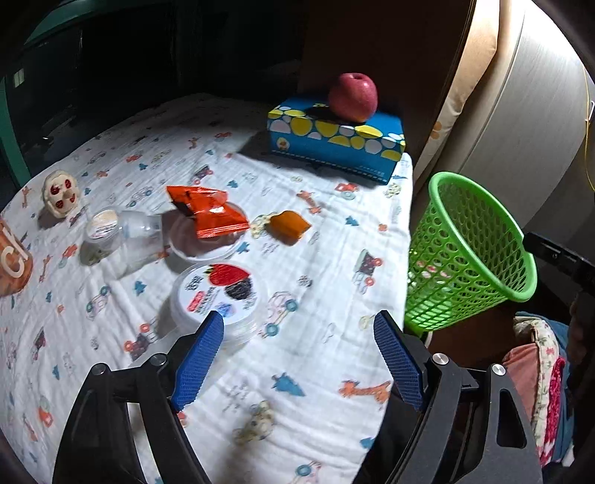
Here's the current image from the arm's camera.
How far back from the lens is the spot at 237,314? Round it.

Roughly 18 centimeters.

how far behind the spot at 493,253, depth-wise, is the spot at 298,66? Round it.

Roughly 11 centimeters.

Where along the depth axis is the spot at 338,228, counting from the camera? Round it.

Roughly 29 centimeters.

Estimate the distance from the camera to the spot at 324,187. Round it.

Roughly 34 centimeters.

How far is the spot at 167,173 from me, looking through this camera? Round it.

Roughly 33 centimeters.

